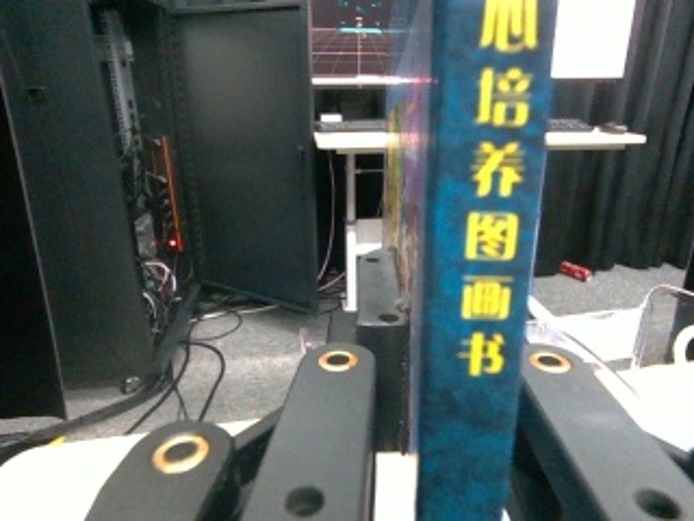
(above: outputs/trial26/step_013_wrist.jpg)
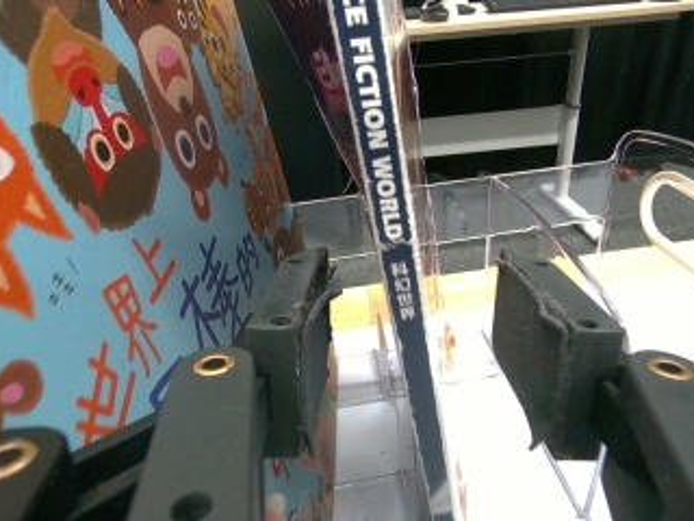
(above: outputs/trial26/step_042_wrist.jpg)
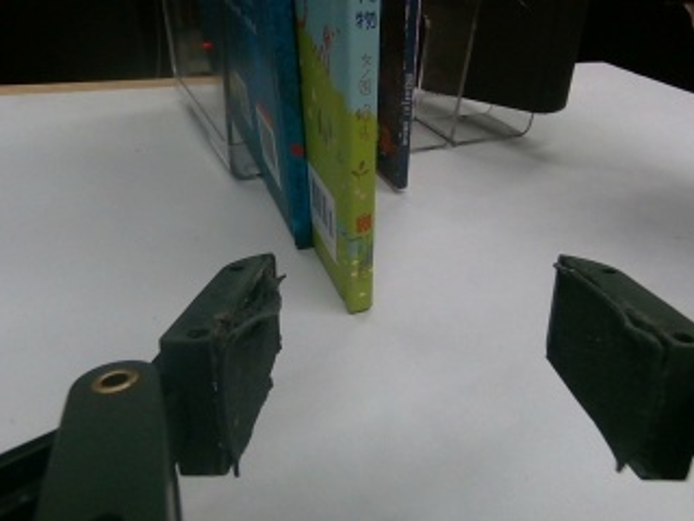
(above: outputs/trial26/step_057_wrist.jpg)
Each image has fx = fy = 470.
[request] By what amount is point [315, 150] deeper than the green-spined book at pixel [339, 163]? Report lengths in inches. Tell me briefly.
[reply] Around 1.2 inches, I think.
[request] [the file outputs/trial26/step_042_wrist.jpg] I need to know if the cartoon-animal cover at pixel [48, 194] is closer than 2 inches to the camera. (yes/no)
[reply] no
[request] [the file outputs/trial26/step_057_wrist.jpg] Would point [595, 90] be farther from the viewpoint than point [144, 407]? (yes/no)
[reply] yes
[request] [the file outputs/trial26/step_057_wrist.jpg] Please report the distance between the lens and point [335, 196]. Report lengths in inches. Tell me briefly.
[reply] 8.4 inches, roughly.
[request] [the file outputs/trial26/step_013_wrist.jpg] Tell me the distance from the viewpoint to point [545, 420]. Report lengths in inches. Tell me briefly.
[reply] 2.4 inches from the camera.
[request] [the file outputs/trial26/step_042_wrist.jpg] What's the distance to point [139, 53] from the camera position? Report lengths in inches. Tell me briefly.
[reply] Approximately 5.5 inches.
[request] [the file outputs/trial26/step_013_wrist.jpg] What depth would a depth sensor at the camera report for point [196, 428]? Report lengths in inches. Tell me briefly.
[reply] Close to 2.5 inches.
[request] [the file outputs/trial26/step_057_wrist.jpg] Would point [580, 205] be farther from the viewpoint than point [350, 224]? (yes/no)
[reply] yes
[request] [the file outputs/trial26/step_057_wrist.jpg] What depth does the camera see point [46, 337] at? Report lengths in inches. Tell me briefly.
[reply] Maybe 8.3 inches.
